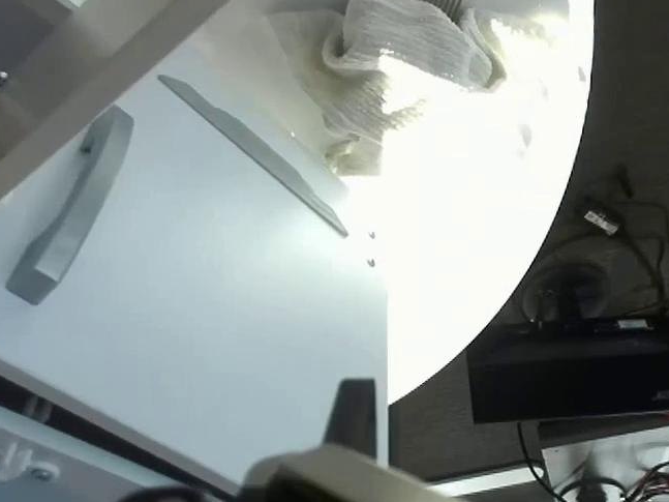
### From where the camera stands, is the spot at [650, 370] or the grey handle near [74, 210] closer?
The grey handle near [74, 210] is closer.

### Determine the distance from the spot at [26, 347] to the grey handle near [74, 210]. Answer in centimetres.
That's roughly 5.9 centimeters.

### What distance is there between the spot at [63, 142] and the spot at [650, 370]? Answer in centimetres.
Estimated: 151.7 centimeters.

